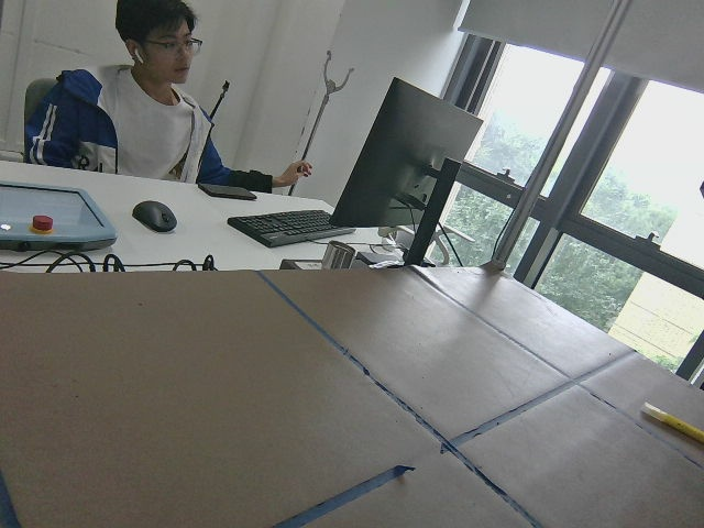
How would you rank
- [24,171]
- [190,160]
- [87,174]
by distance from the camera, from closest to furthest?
1. [24,171]
2. [87,174]
3. [190,160]

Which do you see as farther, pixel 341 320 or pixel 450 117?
pixel 450 117

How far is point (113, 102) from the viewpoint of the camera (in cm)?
143.2

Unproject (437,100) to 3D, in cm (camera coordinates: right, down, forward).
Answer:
(18.5, -36.3, 111.6)

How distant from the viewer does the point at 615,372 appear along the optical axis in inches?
38.63

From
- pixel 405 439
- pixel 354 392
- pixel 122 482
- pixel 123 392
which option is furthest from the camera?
pixel 354 392

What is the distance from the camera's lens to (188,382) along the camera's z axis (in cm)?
50.3

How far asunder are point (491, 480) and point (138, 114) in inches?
54.34

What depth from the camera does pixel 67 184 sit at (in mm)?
1111

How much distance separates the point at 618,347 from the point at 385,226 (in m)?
0.594

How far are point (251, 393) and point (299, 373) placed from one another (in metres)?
0.079

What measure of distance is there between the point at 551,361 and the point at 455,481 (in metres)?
0.476

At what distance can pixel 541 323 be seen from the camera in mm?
1088

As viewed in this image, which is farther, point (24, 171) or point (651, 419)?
point (24, 171)

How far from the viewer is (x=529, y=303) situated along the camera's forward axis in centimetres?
120.9

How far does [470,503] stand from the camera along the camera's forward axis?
490 millimetres

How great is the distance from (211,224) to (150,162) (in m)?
0.473

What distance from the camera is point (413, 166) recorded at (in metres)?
1.182

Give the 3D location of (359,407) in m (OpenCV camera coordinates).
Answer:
(0.007, 0.156, 0.569)

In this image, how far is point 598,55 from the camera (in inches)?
45.54

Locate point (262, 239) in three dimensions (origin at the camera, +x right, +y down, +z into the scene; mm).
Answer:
(-214, -65, 1212)

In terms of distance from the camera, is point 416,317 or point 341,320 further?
point 416,317

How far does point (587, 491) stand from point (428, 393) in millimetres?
208
